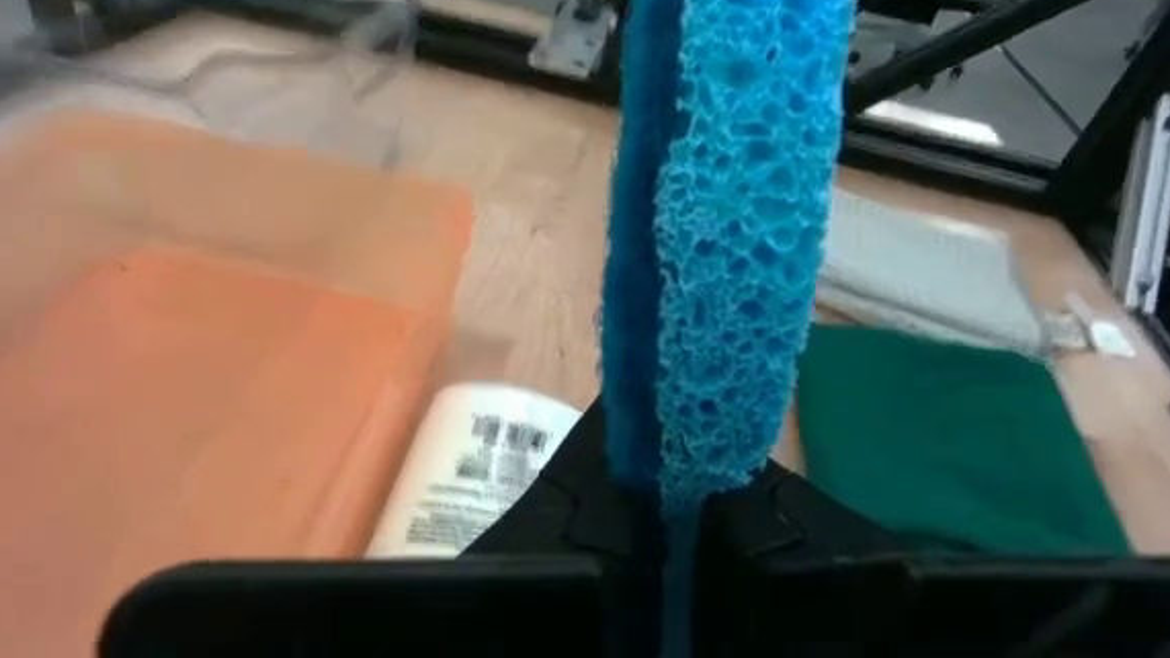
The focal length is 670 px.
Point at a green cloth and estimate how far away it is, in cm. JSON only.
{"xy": [945, 449], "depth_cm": 26.7}
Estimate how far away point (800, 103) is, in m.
0.065
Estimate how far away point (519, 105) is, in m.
0.498
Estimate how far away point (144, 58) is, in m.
0.454
